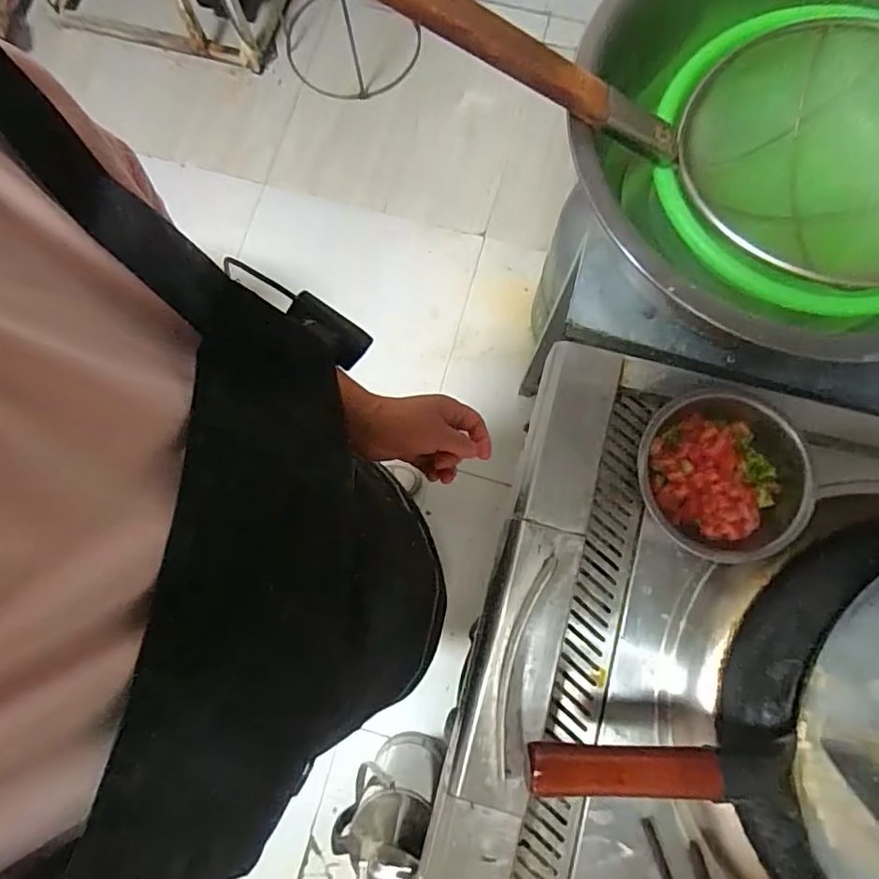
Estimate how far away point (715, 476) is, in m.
0.500
